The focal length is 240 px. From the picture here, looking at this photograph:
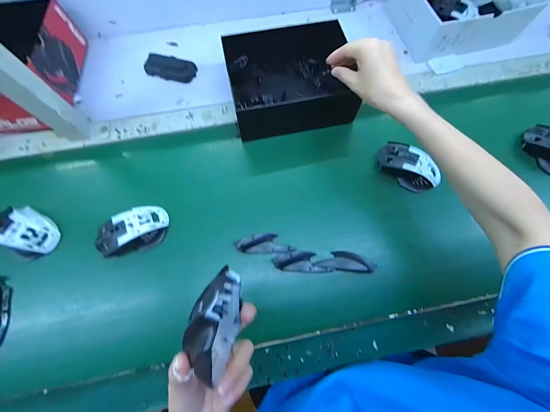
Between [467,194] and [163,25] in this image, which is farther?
[163,25]

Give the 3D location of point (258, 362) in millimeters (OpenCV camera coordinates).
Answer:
(-24, 234, 364)

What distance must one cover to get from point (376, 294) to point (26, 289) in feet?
1.88

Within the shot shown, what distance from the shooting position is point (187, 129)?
0.49 metres

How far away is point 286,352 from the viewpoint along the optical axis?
367 millimetres

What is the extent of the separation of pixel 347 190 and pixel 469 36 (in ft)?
1.35

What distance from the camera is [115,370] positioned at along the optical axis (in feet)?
1.24

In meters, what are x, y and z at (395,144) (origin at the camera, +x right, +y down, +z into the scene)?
(0.222, -0.113, 0.449)

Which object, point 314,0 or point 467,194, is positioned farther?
point 314,0

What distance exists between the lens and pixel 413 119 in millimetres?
307

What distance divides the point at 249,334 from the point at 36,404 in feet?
1.08

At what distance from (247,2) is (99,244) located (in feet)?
2.01

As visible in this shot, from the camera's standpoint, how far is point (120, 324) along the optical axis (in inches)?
15.43

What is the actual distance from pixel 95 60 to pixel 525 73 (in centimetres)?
96.2

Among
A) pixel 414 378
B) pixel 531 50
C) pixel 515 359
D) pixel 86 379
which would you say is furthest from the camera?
pixel 531 50

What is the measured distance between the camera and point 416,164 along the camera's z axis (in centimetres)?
42.4

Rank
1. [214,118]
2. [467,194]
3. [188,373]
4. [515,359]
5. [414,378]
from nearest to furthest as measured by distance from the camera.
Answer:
1. [188,373]
2. [515,359]
3. [414,378]
4. [467,194]
5. [214,118]

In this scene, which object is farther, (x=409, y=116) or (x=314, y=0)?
(x=314, y=0)

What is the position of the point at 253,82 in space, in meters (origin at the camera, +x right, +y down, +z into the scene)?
(-0.045, -0.259, 0.510)

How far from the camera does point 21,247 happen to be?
1.268 ft

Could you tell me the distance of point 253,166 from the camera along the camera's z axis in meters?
0.51

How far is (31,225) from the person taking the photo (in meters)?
0.40

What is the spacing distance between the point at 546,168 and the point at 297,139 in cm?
47.1
